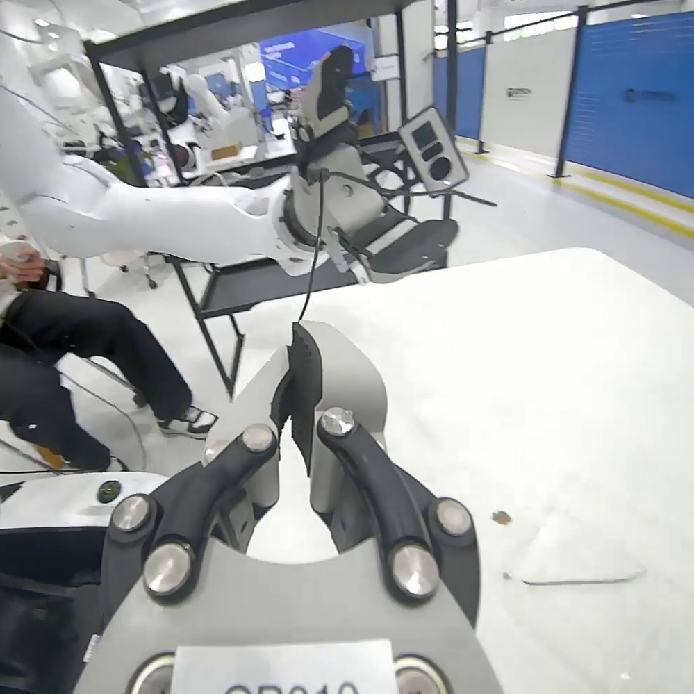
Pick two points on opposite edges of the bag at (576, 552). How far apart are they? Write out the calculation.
Real size ≈ 4.3 cm
Endpoints: (576, 519), (577, 584)
Size in the image = sqrt((577 - 576)^2 + (584 - 519)^2) = 65 px
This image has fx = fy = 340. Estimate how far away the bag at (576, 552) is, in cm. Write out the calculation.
Depth = focal length * real size / size in the image = 340 * 4.3 / 65 = 22.5 cm
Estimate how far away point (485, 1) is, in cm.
294.5
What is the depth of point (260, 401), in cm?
9.7
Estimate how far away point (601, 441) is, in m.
0.285
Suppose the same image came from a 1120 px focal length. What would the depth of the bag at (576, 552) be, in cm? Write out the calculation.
Depth = focal length * real size / size in the image = 1120 * 4.3 / 65 = 74.1 cm
